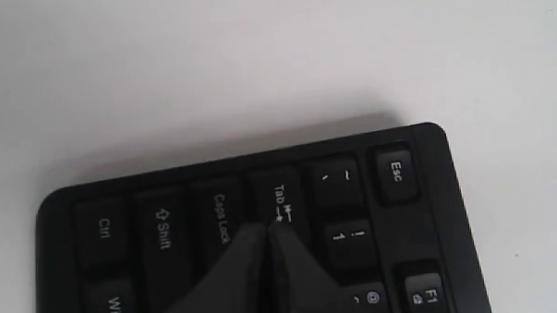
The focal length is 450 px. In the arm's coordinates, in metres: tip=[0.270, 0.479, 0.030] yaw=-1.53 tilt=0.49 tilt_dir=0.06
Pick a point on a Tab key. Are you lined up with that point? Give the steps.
Tab key: at (281, 198)
Where the gripper would land: (263, 260)
Error right in the picture ≈ 0.005 m
Error up in the picture ≈ 0.022 m
Picture right, in the arm's axes = (cos(yaw), sin(yaw)) = (cos(-1.53), sin(-1.53)) = (0.041, -0.999)
Picture up, in the arm's axes = (-sin(yaw), cos(yaw)) = (0.999, 0.041)
Move = error right × picture right + error up × picture up = 0.005 × (0.041, -0.999) + 0.022 × (0.999, 0.041) = (0.022, -0.004) m
Target = tip + move = (0.270, 0.479) + (0.022, -0.004) = (0.292, 0.475) m
Length of the move = √(0.022² + (-0.004)²) = 0.022 m
Lined up (within 0.02 m)? 0.022 ≥ 0.02, so no
